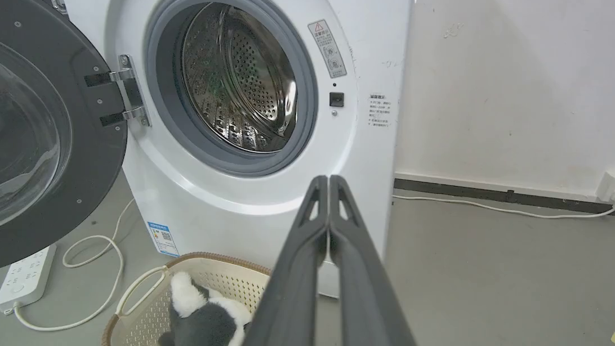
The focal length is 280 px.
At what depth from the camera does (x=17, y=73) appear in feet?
1.270

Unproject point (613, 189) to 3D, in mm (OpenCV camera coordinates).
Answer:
(927, 50, 752)

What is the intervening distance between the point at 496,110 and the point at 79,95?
1019 millimetres

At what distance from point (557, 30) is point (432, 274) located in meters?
0.719

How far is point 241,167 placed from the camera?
1.821ft

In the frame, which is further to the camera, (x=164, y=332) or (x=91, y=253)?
(x=91, y=253)

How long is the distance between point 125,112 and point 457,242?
0.889m

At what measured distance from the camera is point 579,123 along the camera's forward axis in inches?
29.04

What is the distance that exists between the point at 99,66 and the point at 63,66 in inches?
2.01

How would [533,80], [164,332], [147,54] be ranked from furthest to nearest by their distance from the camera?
[533,80], [164,332], [147,54]

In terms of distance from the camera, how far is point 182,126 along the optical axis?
57.0 cm

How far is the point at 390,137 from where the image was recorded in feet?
1.308

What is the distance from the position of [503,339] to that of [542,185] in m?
0.568

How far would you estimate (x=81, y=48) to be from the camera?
0.456 metres

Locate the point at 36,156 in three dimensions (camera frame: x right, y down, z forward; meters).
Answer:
(-0.431, -0.026, 0.446)

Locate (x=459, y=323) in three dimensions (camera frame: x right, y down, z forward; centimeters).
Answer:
(33.3, 33.0, 58.5)

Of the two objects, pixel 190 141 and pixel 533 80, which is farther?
pixel 533 80

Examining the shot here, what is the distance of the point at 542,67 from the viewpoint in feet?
2.326

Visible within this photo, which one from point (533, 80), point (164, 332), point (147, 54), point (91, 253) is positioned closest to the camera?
point (147, 54)

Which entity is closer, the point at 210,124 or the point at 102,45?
the point at 102,45

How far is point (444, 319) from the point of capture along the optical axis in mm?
597

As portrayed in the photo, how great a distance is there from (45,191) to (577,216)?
4.491 feet

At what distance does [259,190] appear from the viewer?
1.840 feet
